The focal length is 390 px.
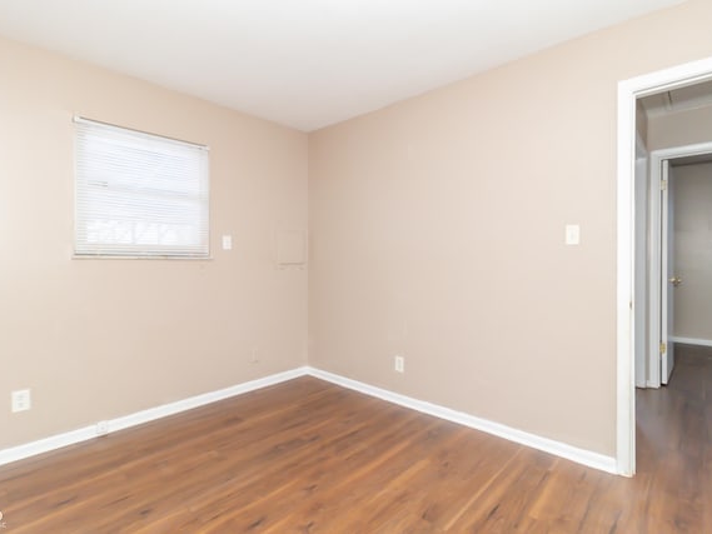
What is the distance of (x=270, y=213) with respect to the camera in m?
3.73

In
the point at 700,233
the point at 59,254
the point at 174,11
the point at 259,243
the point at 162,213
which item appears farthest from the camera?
the point at 700,233

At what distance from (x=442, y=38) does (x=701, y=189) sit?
5.17 metres

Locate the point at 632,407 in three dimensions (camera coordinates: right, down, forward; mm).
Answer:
(1541, 780, 2104)

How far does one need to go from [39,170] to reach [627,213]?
3.51 metres

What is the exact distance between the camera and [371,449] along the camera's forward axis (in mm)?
2465

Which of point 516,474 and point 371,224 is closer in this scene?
point 516,474

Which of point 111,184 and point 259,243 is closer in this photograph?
point 111,184

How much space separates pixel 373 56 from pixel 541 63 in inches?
42.1

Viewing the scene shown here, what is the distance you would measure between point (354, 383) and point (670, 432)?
7.90 ft

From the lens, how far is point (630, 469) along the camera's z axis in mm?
2091

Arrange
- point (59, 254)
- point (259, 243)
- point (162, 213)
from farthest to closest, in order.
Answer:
point (259, 243)
point (162, 213)
point (59, 254)

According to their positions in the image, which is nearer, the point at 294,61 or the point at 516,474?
the point at 516,474

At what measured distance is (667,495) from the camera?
190cm

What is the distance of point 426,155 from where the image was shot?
9.98 feet

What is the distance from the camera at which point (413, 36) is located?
2.28m

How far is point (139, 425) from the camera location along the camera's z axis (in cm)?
285

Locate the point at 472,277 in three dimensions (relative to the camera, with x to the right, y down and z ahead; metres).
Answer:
(0.85, 0.07, 2.78)

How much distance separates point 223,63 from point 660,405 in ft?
13.9

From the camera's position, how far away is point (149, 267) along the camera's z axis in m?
2.96

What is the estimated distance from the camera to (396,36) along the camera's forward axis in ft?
7.50

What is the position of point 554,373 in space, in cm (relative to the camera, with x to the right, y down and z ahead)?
(125, 67, 239)

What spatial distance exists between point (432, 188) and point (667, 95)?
2020 mm
